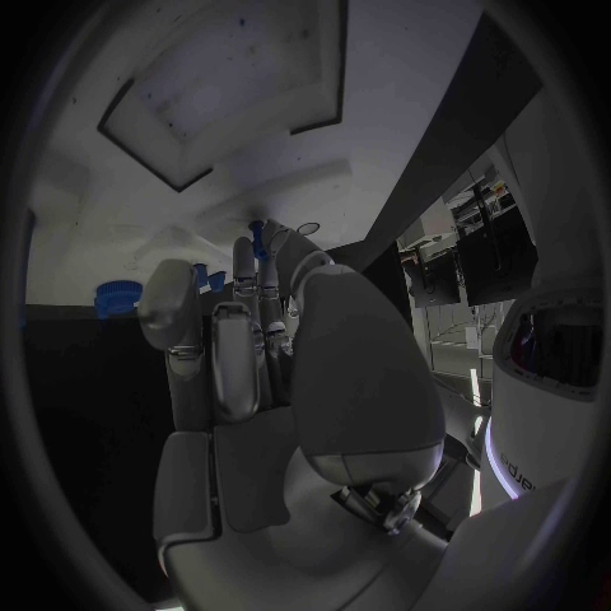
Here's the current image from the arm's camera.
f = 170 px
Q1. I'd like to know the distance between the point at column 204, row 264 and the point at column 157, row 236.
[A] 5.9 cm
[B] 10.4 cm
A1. [A] 5.9 cm

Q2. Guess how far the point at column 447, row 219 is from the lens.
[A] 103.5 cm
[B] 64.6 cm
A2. [A] 103.5 cm

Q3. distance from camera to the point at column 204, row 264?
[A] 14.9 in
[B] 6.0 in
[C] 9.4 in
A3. [B] 6.0 in

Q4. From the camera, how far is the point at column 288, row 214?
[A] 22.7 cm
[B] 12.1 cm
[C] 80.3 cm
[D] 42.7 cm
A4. [B] 12.1 cm

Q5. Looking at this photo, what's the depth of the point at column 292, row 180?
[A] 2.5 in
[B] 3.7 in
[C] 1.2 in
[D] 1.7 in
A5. [B] 3.7 in

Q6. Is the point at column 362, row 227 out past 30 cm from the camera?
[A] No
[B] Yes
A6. [A] No

